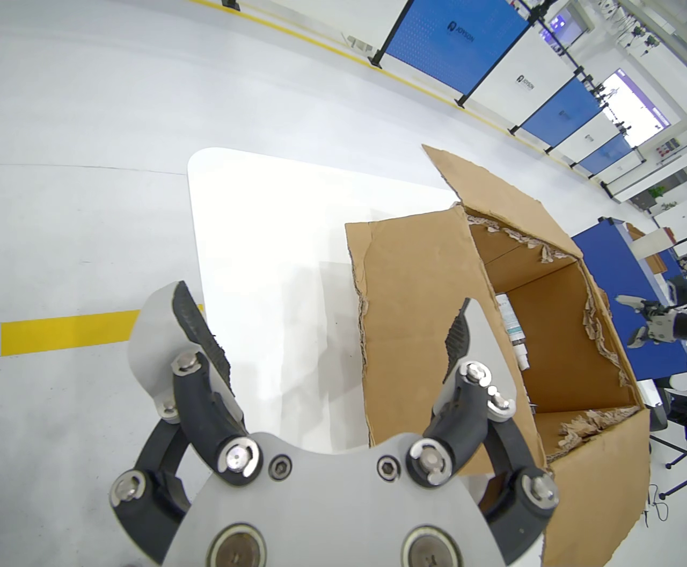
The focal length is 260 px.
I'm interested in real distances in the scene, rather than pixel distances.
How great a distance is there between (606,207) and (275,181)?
24.959 feet

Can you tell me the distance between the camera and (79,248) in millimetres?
795

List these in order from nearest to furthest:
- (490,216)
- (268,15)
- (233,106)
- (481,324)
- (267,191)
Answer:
(481,324), (490,216), (267,191), (233,106), (268,15)

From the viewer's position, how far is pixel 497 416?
78 mm

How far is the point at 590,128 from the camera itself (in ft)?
13.55

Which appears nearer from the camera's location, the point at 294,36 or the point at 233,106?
the point at 233,106

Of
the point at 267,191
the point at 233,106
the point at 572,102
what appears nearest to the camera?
the point at 267,191

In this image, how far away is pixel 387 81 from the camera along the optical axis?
2532 millimetres

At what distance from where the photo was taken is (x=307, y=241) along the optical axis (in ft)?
1.15

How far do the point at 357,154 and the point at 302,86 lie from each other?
662mm

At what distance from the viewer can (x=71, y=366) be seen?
2.203 ft

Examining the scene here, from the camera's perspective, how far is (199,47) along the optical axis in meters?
1.48

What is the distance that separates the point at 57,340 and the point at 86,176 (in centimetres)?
61.8

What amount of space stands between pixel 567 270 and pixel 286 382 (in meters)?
0.47

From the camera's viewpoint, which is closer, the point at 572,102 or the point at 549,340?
the point at 549,340

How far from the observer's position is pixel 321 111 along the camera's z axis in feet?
5.80

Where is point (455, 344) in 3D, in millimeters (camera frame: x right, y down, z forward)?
(51, 24, 107)

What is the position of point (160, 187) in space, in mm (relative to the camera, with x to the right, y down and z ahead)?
(-701, -408, 1009)

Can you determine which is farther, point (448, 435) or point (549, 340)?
point (549, 340)

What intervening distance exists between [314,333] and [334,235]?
0.509ft

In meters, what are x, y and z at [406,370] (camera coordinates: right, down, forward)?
(0.059, 0.066, 0.207)

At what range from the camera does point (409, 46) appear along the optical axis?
2.51 m

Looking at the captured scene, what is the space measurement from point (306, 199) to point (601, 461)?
17.21 inches
